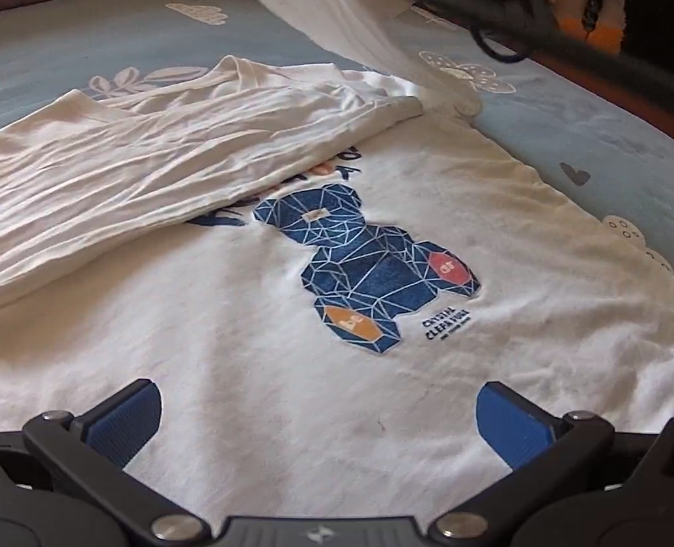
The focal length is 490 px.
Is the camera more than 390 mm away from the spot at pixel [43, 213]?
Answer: nope
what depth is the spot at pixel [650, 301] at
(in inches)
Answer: 11.7 in
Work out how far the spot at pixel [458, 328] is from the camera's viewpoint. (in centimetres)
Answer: 23.6 cm
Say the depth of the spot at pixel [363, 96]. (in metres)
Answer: 0.405 m
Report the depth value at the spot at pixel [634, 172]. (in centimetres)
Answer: 48.2 cm
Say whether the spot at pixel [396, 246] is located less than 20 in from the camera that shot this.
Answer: yep
